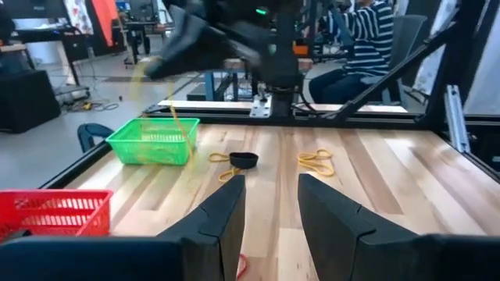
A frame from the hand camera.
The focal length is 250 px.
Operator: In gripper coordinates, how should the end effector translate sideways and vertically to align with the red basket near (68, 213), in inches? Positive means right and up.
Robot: -9.9, -5.7
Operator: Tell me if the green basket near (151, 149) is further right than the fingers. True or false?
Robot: False
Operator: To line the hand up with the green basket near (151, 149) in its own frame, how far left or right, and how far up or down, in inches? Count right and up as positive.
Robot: -7.6, -4.5
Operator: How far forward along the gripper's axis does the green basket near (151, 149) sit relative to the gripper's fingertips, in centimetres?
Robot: 33.1
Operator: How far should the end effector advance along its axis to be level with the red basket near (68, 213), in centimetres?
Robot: 18.0
